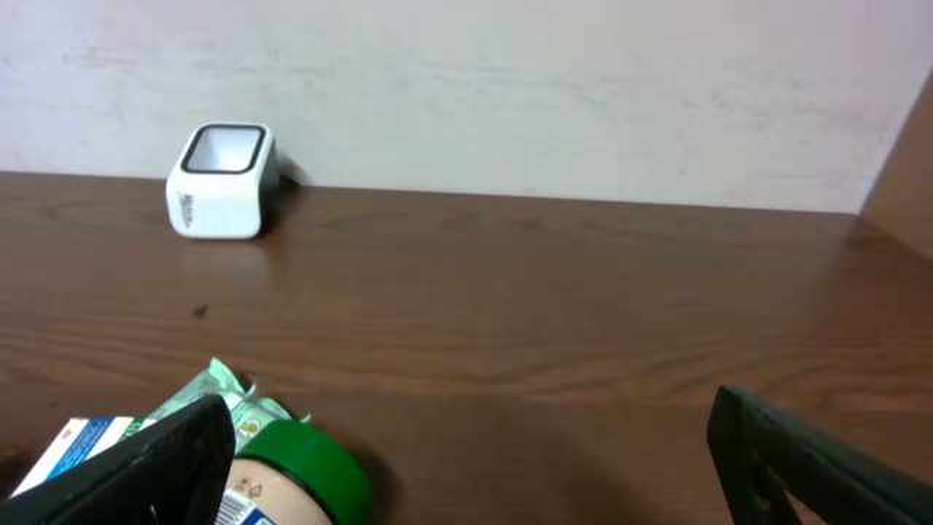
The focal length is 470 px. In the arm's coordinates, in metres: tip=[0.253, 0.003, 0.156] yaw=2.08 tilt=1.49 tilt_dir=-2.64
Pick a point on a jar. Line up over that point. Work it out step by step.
Jar: pixel (296, 480)
Spot straight below the gripper: below the image
Error right in the image ≈ -0.064 m
Error up in the image ≈ 0.059 m
Image right, in the arm's axes = (cos(yaw), sin(yaw)) = (cos(2.08), sin(2.08)) = (-0.487, 0.873)
Image up, in the arm's axes = (-sin(yaw), cos(yaw)) = (-0.873, -0.487)
Move = error right · image right + error up · image up = -0.064 · (-0.487, 0.873) + 0.059 · (-0.873, -0.487) = (-0.020, -0.085) m
Goal = tip + move = (0.253, 0.003) + (-0.020, -0.085) = (0.233, -0.082) m
Length of the move = √((-0.020)² + (-0.085)²) = 0.087 m
Lined up before the move (within 0.02 m)? 0.087 ≥ 0.02, so no
